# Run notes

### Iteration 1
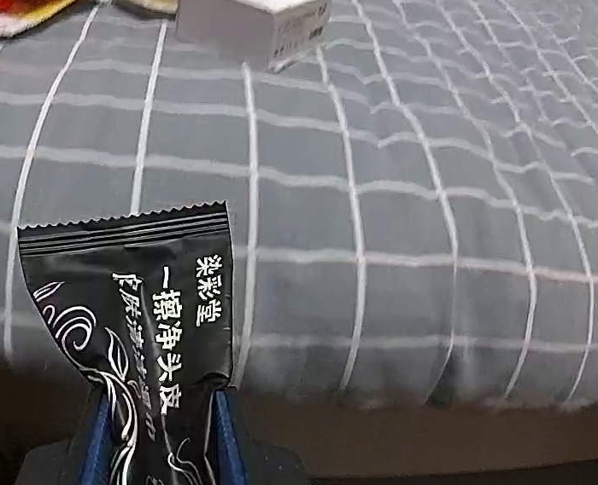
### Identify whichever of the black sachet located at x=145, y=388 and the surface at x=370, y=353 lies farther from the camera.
the surface at x=370, y=353

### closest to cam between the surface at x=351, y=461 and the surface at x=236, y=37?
the surface at x=236, y=37

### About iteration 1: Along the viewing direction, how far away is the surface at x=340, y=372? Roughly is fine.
roughly 228 mm

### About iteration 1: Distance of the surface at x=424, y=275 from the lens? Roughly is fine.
roughly 235 mm


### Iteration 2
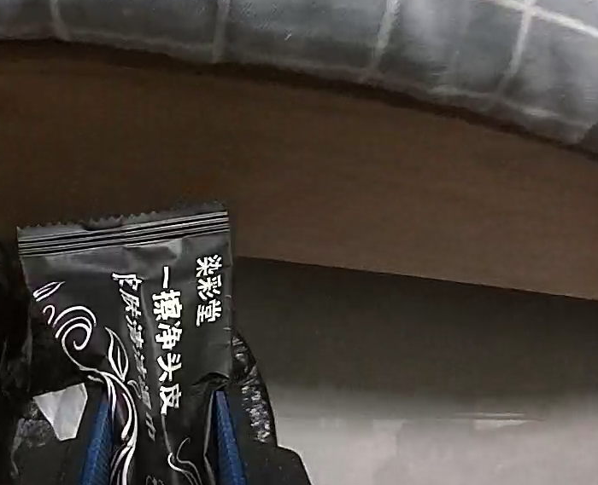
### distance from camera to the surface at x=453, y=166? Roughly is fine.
roughly 251 mm

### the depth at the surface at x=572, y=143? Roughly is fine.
roughly 200 mm

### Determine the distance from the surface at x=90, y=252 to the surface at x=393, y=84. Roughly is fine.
roughly 114 mm

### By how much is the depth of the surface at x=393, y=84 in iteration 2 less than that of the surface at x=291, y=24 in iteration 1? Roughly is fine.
116 mm

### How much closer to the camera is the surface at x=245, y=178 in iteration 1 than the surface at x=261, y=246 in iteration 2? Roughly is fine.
106 mm

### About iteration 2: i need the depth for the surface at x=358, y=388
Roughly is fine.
roughly 597 mm

